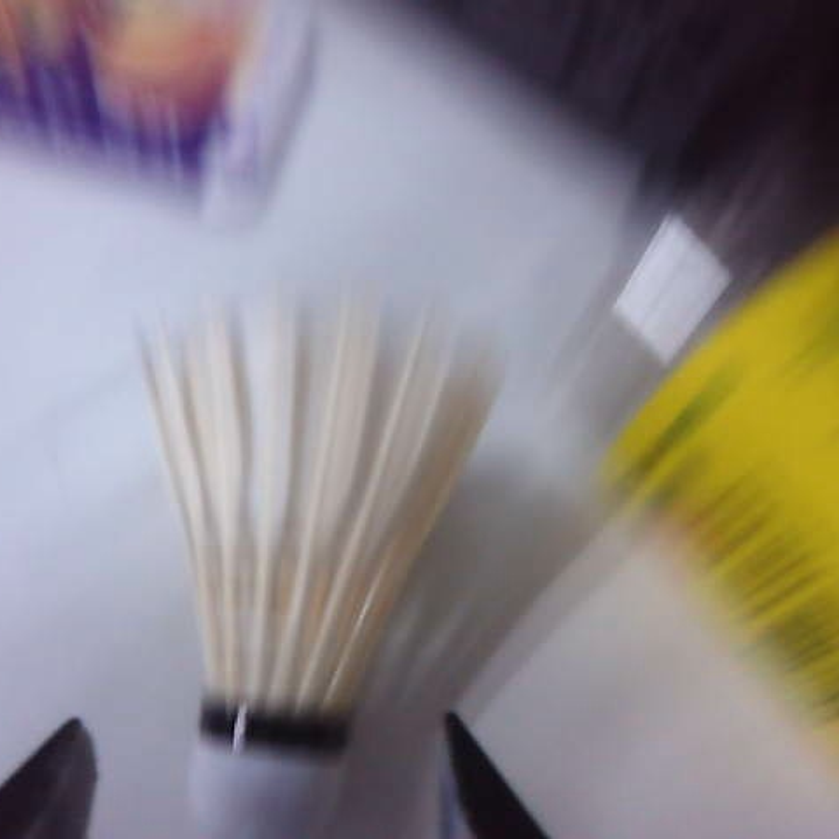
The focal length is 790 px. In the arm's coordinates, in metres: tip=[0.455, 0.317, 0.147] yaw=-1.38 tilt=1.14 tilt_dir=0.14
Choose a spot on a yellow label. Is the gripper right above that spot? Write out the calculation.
Yellow label: pixel (762, 450)
Going straight down, the gripper lands at: (266, 778)
Offset right in the image ~ 0.079 m
Offset up in the image ~ 0.050 m
Image right, in the arm's axes = (cos(yaw), sin(yaw)) = (cos(-1.38), sin(-1.38)) = (0.190, -0.982)
Image up, in the arm's axes = (-sin(yaw), cos(yaw)) = (0.982, 0.190)
Move = offset right * image right + offset up * image up = 0.079 * (0.190, -0.982) + 0.050 * (0.982, 0.190) = (0.064, -0.068) m
New position = tip + move = (0.455, 0.317) + (0.064, -0.068) = (0.519, 0.249) m
Distance to move = sqrt(0.064**2 + (-0.068)**2) = 0.093 m
Lined up (within 0.02 m)? 0.093 >= 0.02, so no
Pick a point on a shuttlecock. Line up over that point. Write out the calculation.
Shuttlecock: pixel (315, 432)
Going straight down, the gripper lands at: (266, 778)
Offset right in the image ~ 0.004 m
Offset up in the image ~ 0.046 m
Image right, in the arm's axes = (cos(yaw), sin(yaw)) = (cos(-1.38), sin(-1.38)) = (0.190, -0.982)
Image up, in the arm's axes = (-sin(yaw), cos(yaw)) = (0.982, 0.190)
Move = offset right * image right + offset up * image up = 0.004 * (0.190, -0.982) + 0.046 * (0.982, 0.190) = (0.046, 0.005) m
New position = tip + move = (0.455, 0.317) + (0.046, 0.005) = (0.501, 0.322) m
Distance to move = sqrt(0.046**2 + 0.005**2) = 0.046 m
Lined up before the move (within 0.02 m)? 0.046 >= 0.02, so no
